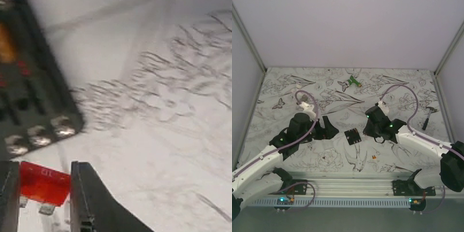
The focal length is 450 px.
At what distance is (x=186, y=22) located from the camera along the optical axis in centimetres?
21.0

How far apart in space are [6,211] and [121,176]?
0.473 feet

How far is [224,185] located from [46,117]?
9.2 cm

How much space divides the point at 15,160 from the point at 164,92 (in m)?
0.09

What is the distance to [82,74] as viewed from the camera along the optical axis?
0.23 m

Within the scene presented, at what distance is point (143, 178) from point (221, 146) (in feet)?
0.14

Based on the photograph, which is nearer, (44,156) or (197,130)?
(197,130)

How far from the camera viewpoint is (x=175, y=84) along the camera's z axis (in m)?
0.22

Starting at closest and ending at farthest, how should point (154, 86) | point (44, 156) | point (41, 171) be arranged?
point (41, 171) → point (154, 86) → point (44, 156)

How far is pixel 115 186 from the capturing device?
0.790 ft

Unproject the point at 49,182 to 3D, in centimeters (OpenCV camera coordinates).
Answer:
(-2.2, 2.2, 14.9)

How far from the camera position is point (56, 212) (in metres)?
0.25

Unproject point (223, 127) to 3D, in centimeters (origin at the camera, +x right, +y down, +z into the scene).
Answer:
(4.9, 0.5, 21.9)

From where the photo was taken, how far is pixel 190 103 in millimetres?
220

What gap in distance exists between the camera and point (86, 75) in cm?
22.7

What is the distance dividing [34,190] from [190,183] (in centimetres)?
10.4

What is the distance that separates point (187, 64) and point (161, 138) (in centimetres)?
3.8

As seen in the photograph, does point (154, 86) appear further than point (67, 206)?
No

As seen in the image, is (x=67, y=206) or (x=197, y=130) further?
(x=67, y=206)

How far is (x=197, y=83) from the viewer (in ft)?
0.71

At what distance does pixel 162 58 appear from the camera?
0.711ft

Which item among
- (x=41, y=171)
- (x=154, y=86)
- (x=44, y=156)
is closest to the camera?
(x=41, y=171)

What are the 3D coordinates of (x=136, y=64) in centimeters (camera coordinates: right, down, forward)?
(0.9, -2.4, 22.0)
